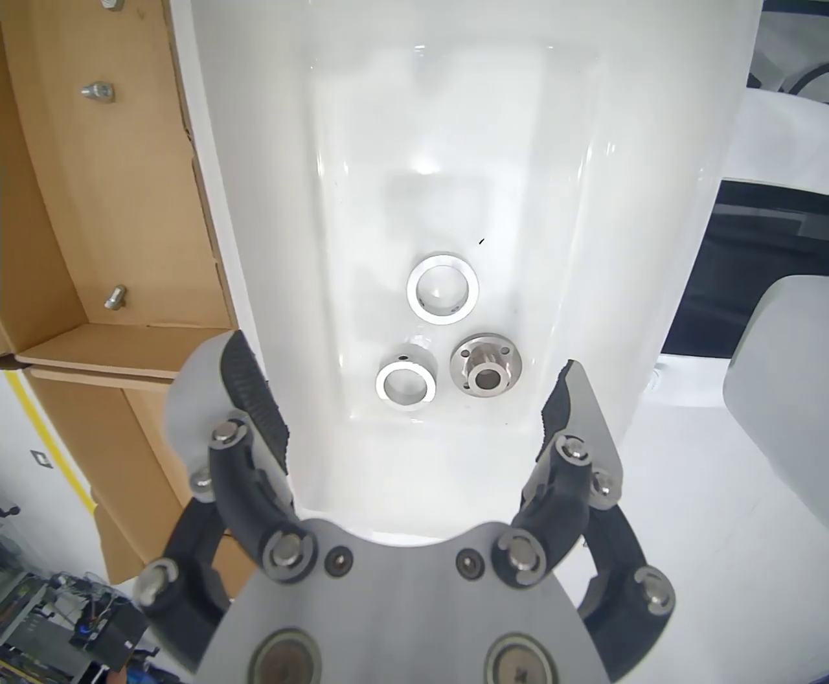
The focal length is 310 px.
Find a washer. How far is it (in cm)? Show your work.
Position in the image: (456, 309)
Edges: (417, 314), (468, 263)
Apparent size = sqrt((468 - 417)^2 + (314 - 263)^2) = 72 px
Real size ≈ 4.9 cm
Distance from the camera = focal length * real size / apparent size = 310 * 4.9 / 72 = 21.1 cm
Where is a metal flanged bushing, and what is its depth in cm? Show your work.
Position in the image: (484, 364)
Edges: (450, 365), (521, 365)
Apparent size = 521 - 450 = 71 px
Real size ≈ 5.4 cm
Distance from the camera = focal length * real size / apparent size = 310 * 5.4 / 71 = 23.6 cm
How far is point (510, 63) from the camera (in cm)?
16.5
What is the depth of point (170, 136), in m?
0.198
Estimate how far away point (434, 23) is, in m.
0.161
